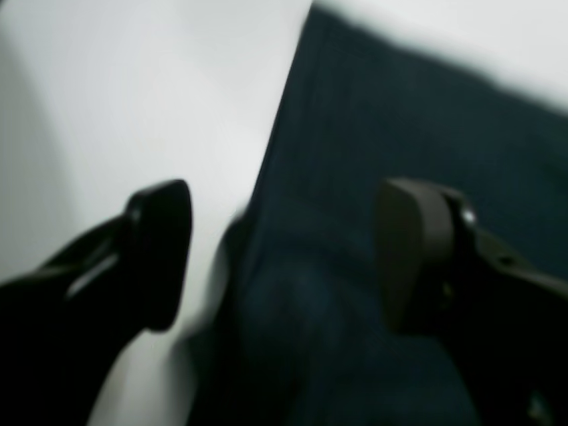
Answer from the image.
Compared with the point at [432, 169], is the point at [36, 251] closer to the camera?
yes
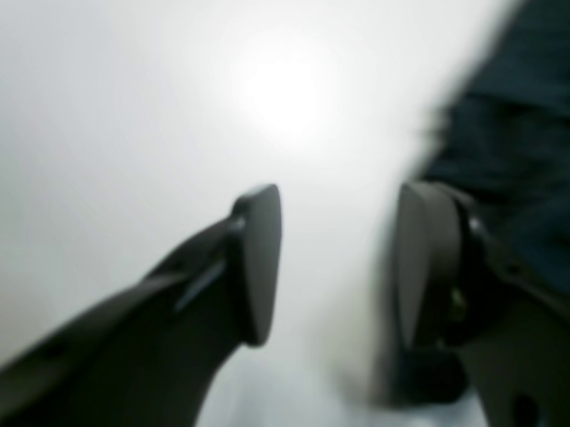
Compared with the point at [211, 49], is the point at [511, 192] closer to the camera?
yes
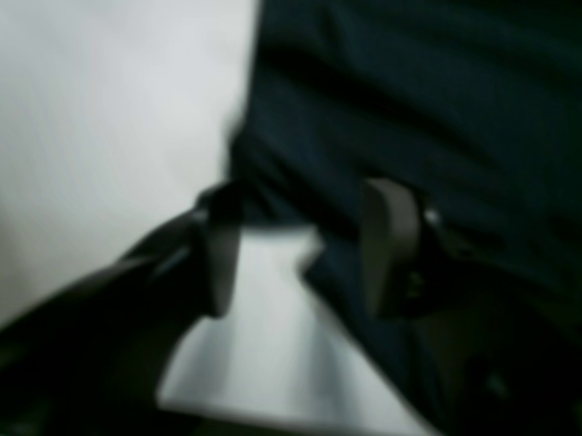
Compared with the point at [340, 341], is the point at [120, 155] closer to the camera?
no
